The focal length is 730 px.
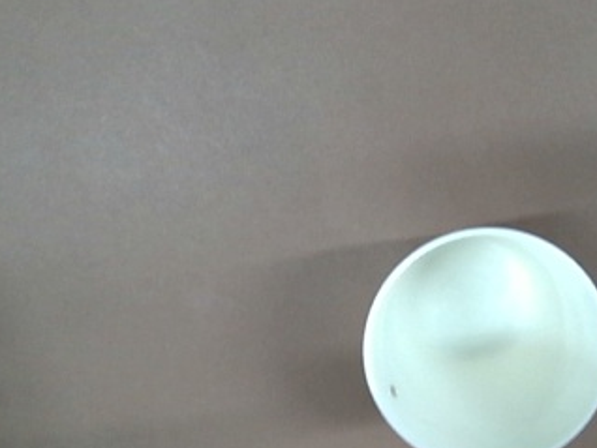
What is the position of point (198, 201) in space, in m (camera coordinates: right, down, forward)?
(-0.041, -0.009, 0.309)

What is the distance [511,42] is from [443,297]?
0.105 m

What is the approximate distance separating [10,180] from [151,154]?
0.061 metres

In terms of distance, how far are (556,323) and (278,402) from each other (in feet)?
0.402

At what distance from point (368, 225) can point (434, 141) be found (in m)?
0.043

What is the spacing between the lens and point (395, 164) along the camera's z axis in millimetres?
296

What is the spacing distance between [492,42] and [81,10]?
0.164 m

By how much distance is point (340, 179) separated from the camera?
0.984 ft

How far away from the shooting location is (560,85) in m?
0.284

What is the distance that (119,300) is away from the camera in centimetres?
31.9

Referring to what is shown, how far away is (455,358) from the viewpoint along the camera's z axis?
29.7 cm

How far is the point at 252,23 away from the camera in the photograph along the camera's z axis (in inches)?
11.77

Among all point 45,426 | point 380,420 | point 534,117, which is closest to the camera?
point 534,117

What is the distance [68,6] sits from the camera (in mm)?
309

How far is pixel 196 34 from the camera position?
0.992ft

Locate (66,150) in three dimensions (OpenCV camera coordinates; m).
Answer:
(-0.094, -0.029, 0.315)

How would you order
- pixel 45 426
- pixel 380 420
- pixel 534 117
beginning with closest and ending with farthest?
pixel 534 117, pixel 380 420, pixel 45 426

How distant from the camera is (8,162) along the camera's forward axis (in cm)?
31.9

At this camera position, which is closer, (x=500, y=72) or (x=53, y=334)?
(x=500, y=72)

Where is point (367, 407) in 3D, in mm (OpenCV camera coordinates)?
(30, 80, 309)

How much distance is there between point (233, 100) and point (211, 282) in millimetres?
76

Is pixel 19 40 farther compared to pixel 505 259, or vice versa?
pixel 19 40
